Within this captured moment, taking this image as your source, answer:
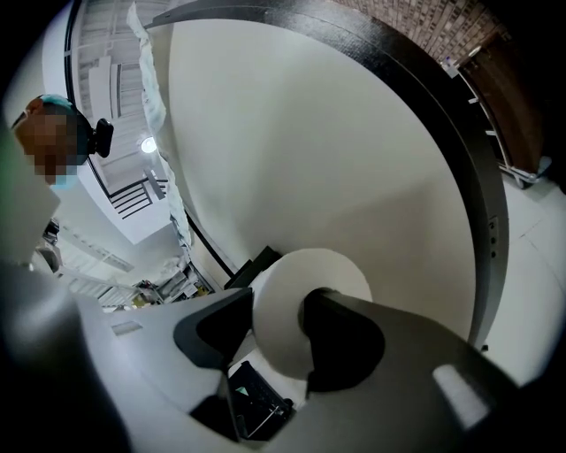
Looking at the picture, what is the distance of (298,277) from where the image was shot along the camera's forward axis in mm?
81

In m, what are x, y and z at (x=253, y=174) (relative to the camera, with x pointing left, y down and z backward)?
(0.029, -0.053, -0.138)

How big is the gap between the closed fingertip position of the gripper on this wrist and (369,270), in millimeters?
91

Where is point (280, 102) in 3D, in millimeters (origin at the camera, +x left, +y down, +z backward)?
(0, -84, -73)

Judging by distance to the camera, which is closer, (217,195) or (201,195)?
(217,195)

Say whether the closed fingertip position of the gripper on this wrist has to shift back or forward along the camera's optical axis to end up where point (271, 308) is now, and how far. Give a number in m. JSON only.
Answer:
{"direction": "back", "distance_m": 0.031}

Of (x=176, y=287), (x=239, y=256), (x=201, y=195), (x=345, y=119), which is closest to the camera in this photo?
(x=345, y=119)

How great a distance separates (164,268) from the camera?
2358 millimetres

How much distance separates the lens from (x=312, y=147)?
82 millimetres

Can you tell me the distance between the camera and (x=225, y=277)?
845mm

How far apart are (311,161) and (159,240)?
10.336 ft

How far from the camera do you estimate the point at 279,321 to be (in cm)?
7.5

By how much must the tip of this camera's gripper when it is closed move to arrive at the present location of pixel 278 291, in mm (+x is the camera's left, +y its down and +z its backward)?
(-6, -11, 29)

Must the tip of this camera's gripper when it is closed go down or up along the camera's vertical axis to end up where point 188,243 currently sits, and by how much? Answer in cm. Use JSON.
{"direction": "down", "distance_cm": 12.4}

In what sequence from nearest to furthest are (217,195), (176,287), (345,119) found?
(345,119)
(217,195)
(176,287)

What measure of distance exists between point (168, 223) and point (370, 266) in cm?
291.3

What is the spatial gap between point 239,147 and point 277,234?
0.12 meters

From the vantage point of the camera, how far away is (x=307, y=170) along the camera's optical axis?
0.312 ft

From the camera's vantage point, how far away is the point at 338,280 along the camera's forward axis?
0.09 metres

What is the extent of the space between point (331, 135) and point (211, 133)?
153 millimetres

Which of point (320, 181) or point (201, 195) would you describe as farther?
point (201, 195)

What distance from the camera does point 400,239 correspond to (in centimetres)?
7.4

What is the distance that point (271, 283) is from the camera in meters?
0.08

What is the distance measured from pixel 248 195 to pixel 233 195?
0.05 meters

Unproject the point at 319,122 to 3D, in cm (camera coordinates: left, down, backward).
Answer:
(-2.4, -6.2, -6.8)

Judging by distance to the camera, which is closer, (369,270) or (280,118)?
(280,118)

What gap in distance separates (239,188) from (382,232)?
0.552ft
